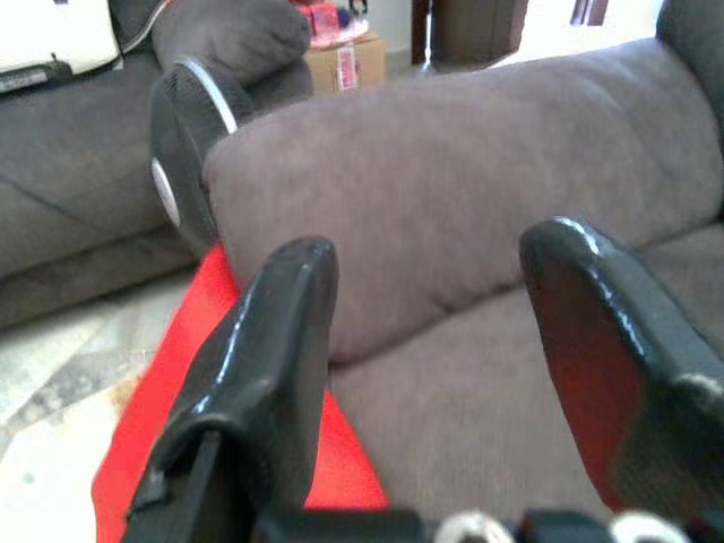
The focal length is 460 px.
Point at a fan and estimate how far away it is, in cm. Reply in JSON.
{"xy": [199, 106], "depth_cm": 58.0}
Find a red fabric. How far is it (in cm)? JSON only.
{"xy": [345, 480], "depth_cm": 28.9}
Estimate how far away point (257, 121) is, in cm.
42.7
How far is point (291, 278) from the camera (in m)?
0.07
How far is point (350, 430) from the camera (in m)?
0.34
